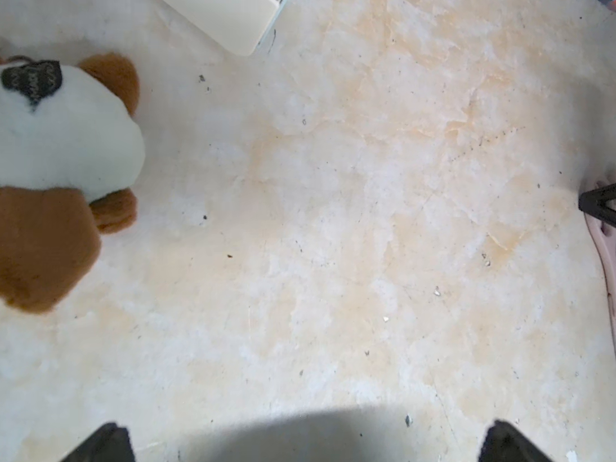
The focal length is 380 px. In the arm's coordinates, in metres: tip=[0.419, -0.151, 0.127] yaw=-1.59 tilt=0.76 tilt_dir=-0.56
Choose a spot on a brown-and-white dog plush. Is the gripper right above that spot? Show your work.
Brown-and-white dog plush: at (28, 138)
Going straight down, the gripper lands at: (217, 366)
Offset right in the image ≈ -0.080 m
Offset up in the image ≈ 0.085 m
Image right, in the arm's axes = (cos(yaw), sin(yaw)) = (cos(-1.59), sin(-1.59)) = (-0.019, -1.000)
Image up, in the arm's axes = (-sin(yaw), cos(yaw)) = (1.000, -0.019)
Move = offset right · image right + offset up · image up = -0.080 · (-0.019, -1.000) + 0.085 · (1.000, -0.019) = (0.087, 0.078) m
Target = tip + move = (0.419, -0.151) + (0.087, 0.078) = (0.506, -0.073) m
Length of the move = √(0.087² + 0.078²) = 0.117 m
Lined up (within 0.02 m)? 0.117 ≥ 0.02, so no
